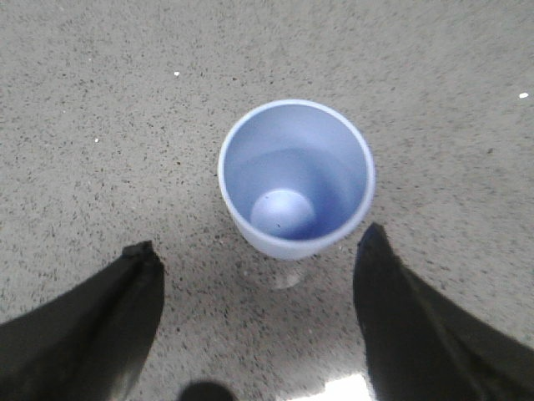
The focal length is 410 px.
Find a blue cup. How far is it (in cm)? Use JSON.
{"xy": [297, 166], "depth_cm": 27.8}
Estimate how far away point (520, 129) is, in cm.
33.5
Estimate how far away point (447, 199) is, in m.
0.312
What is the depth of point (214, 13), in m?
0.373
